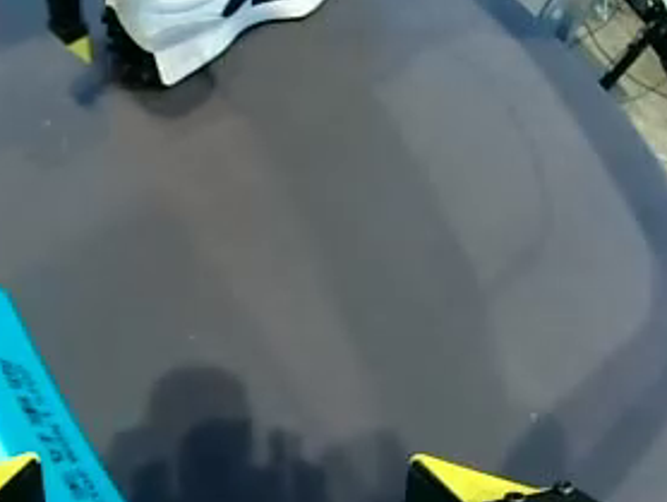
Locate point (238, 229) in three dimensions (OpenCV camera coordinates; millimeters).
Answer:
(-71, -16, 375)

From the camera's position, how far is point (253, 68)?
1.421 feet

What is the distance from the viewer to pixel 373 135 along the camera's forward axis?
16.93 inches

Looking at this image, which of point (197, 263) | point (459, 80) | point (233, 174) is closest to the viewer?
point (197, 263)

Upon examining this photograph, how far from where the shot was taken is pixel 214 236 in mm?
369

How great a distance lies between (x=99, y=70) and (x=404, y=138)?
0.279m

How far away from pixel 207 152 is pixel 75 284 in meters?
0.147

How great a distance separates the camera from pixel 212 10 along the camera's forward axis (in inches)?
14.87

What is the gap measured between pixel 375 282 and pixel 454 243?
0.079 meters

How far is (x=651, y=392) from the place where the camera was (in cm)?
40.6

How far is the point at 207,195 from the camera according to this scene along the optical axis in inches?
14.92

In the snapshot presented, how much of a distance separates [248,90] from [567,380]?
36.9 cm

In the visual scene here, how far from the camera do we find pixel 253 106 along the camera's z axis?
417 mm

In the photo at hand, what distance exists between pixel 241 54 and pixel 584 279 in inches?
14.70

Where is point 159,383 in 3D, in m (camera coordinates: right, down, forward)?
(-0.117, 0.091, 0.323)

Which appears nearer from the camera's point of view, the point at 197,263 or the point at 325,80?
the point at 197,263

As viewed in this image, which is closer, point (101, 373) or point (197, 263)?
point (101, 373)

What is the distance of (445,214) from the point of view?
1.367ft

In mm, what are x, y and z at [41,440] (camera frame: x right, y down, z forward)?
(-146, 99, 216)

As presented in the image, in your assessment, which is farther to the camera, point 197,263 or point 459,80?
point 459,80

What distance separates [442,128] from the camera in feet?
1.476

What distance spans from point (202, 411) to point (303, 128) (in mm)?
241

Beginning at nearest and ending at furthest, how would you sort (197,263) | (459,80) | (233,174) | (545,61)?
(197,263)
(233,174)
(459,80)
(545,61)
